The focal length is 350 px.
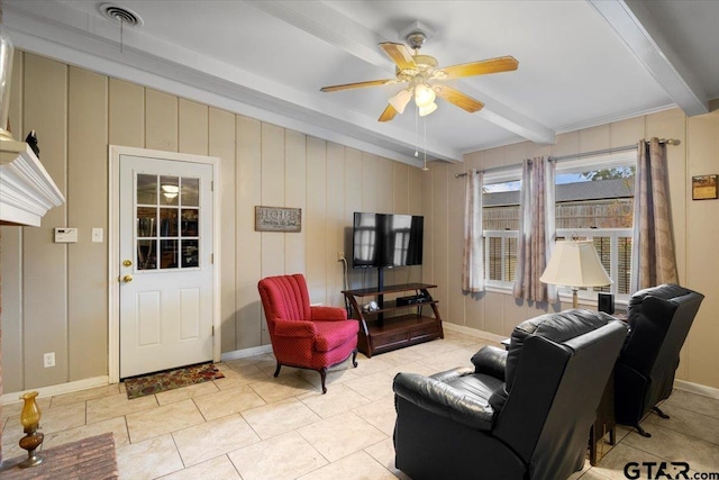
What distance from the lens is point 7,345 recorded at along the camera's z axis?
2.70 meters

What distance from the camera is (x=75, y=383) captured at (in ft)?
9.67

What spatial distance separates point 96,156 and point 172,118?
736 millimetres

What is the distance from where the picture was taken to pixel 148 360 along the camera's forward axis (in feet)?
10.8

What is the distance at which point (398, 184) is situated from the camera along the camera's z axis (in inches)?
207

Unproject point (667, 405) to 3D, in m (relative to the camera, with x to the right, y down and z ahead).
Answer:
(2.51, 1.35, 2.87)

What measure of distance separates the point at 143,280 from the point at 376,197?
9.88ft

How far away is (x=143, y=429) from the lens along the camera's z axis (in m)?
2.40

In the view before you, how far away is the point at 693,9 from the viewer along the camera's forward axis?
2000mm

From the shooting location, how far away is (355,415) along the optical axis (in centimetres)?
265

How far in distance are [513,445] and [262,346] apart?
121 inches

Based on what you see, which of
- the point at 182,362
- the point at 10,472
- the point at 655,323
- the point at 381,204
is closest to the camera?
the point at 10,472

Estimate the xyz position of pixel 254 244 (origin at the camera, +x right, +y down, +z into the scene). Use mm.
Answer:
(-1160, 50, 3887)

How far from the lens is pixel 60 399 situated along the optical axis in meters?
2.80

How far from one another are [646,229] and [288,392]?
11.7 feet

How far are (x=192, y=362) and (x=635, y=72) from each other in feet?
15.3

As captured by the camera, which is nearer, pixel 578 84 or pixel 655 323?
pixel 655 323

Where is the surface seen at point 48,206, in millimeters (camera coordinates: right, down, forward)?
(-1579, -171, 1789)

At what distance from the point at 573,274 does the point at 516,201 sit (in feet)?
7.42

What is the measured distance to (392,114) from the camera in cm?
286

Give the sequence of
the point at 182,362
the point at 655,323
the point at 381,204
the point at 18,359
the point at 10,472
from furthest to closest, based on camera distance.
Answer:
the point at 381,204 → the point at 182,362 → the point at 18,359 → the point at 655,323 → the point at 10,472

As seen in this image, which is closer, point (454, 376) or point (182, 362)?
point (454, 376)
